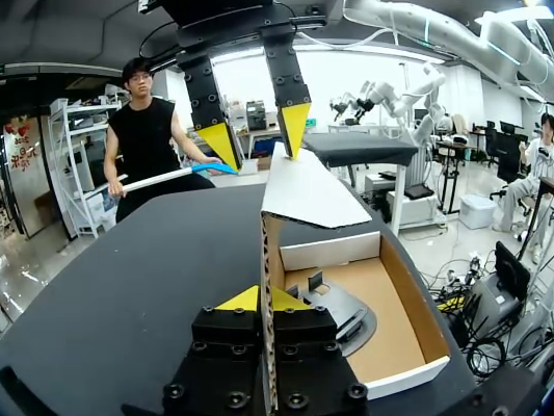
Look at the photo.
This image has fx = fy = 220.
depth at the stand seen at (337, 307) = 17.6 cm
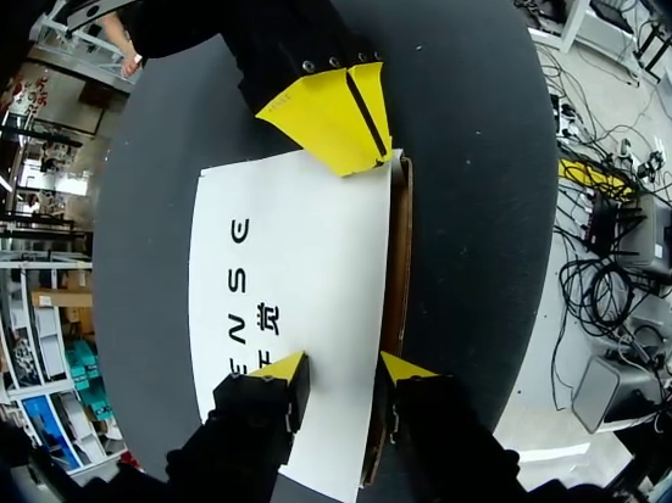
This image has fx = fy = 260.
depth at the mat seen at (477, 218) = 13.3 cm
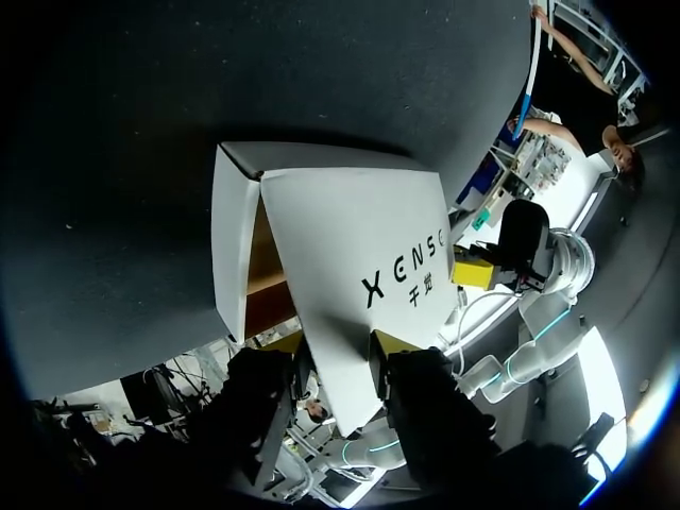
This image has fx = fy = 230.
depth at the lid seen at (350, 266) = 10.8 cm
